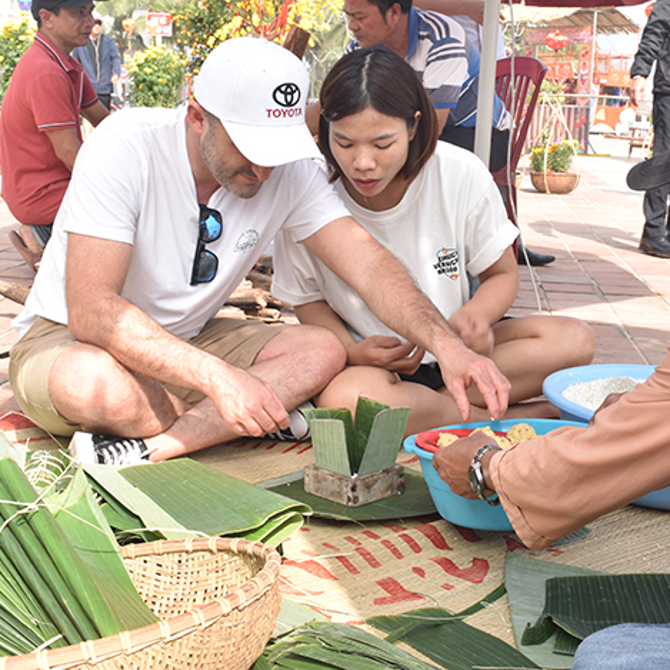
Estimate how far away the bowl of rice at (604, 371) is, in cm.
260.7
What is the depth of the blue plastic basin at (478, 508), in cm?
203.7
